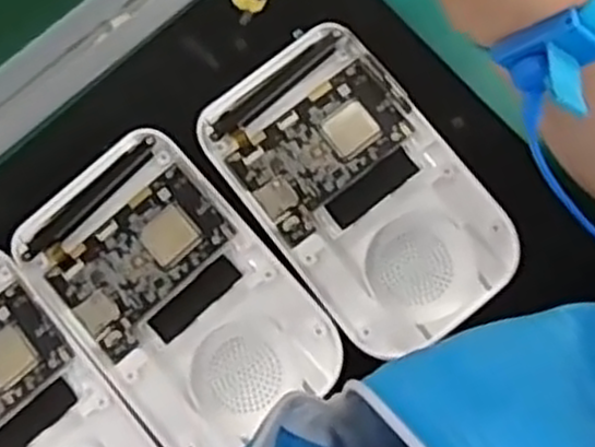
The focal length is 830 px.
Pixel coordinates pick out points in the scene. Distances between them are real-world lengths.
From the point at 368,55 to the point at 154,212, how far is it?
134 mm

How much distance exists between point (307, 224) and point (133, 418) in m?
0.122

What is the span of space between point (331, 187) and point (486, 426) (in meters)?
0.161

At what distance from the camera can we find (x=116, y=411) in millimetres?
389

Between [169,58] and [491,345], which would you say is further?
[169,58]

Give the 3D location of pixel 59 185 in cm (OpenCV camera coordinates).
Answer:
(-11.8, -1.9, 40.4)

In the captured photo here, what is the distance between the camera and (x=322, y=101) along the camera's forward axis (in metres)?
0.417

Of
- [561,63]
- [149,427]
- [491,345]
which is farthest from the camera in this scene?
[149,427]

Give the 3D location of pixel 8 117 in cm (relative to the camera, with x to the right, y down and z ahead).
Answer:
(-16.5, -6.0, 46.2)

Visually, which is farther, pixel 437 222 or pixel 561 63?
pixel 437 222

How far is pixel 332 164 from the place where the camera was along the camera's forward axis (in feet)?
1.354

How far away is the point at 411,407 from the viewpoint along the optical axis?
0.972 feet

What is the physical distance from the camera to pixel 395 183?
1.362 ft

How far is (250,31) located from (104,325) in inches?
6.63

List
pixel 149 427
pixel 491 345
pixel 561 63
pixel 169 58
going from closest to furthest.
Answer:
pixel 561 63 < pixel 491 345 < pixel 149 427 < pixel 169 58

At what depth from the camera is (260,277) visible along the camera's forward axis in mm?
402

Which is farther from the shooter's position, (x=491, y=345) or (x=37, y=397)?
(x=37, y=397)

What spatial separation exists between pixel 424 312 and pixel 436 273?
0.065 feet

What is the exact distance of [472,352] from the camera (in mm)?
325

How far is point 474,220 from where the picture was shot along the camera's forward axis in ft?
1.330

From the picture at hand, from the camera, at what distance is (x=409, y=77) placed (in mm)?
431

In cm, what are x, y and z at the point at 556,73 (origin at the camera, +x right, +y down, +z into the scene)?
(8.5, -4.9, 27.2)
